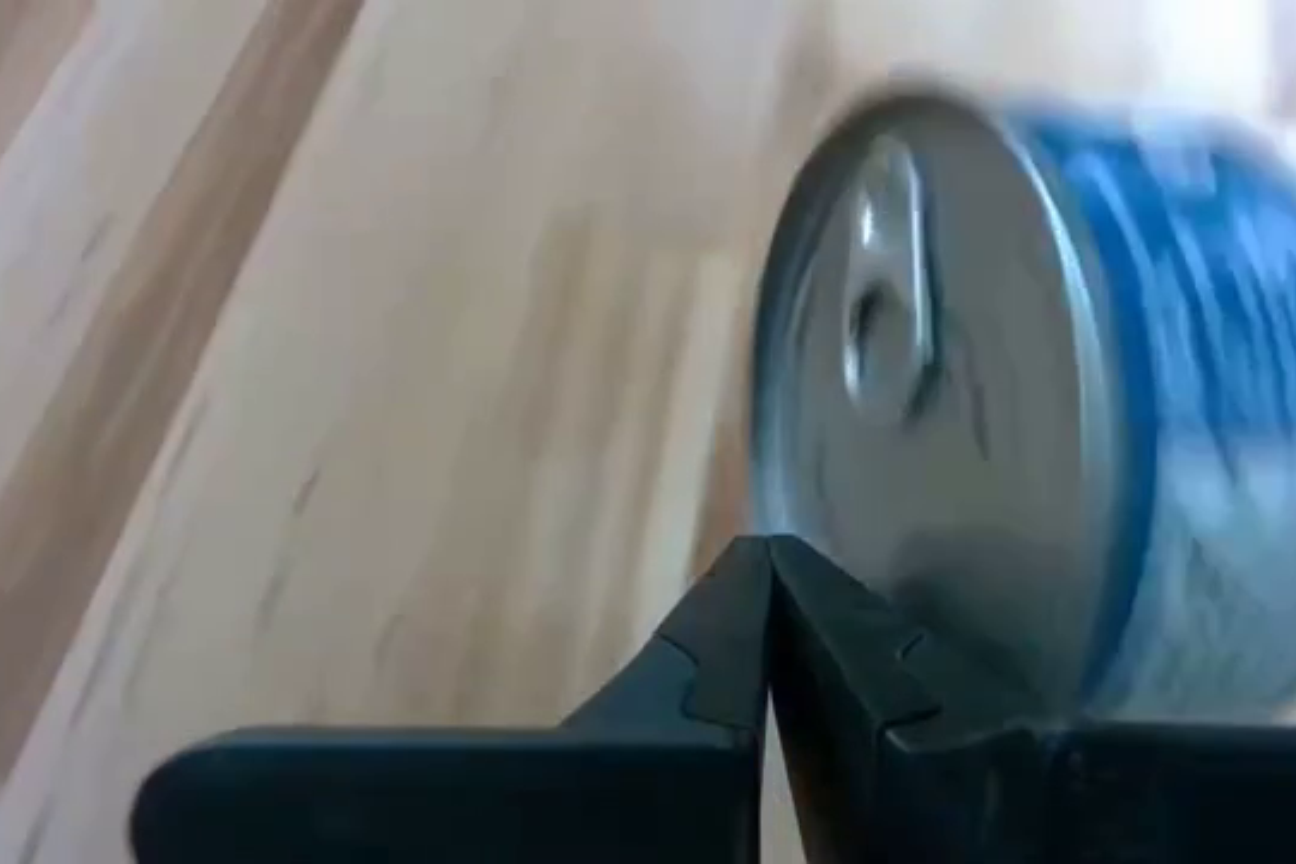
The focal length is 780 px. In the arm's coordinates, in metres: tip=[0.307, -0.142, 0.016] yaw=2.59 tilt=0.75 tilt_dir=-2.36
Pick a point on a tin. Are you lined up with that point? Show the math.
Tin: pixel (1201, 454)
Spot straight below the gripper: (729, 604)
Gap right in the picture ≈ 0.023 m
Gap up in the picture ≈ 0.001 m
Picture right, in the arm's axes = (cos(yaw), sin(yaw)) = (cos(2.59), sin(2.59)) = (-0.852, 0.524)
Picture up, in the arm's axes = (-sin(yaw), cos(yaw)) = (-0.524, -0.852)
Move = gap right · picture right + gap up · picture up = 0.023 · (-0.852, 0.524) + 0.001 · (-0.524, -0.852) = (-0.020, 0.011) m
Target = tip + move = (0.307, -0.142) + (-0.020, 0.011) = (0.287, -0.131) m
Distance to move = √((-0.020)² + 0.011²) = 0.023 m
Lined up (within 0.02 m)? 0.023 ≥ 0.02, so no
